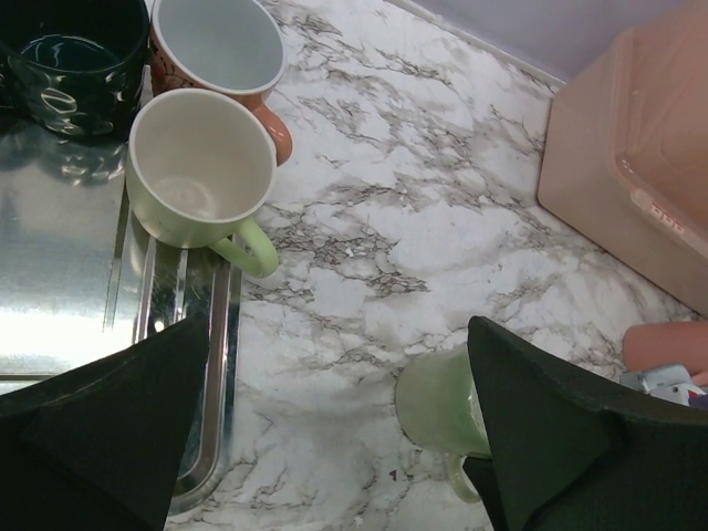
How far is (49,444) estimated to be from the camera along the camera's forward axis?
0.07 meters

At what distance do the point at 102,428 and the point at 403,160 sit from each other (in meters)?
0.40

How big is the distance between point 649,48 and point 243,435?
0.56m

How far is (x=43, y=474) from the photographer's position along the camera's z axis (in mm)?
71

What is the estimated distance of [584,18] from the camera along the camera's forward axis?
0.53 m

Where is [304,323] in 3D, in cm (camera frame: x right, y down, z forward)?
(-4.4, 4.4, 36.1)

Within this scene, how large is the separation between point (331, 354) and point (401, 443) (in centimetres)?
10.1

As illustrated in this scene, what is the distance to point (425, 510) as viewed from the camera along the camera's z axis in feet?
1.23

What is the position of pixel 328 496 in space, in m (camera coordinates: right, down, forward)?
(-0.023, 0.177, 0.339)

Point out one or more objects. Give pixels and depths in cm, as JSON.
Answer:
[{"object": "orange mug", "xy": [216, 50], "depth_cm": 29.0}, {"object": "black mug", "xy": [72, 44], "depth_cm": 30.9}, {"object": "upright pale green mug", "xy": [205, 166], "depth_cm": 32.7}]

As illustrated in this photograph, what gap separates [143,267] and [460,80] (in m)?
0.41

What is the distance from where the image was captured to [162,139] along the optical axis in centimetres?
28.5

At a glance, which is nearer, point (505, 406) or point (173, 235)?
point (505, 406)

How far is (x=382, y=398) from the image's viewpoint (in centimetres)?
37.8

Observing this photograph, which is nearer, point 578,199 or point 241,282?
point 241,282

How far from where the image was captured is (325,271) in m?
0.38

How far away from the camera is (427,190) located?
454 millimetres
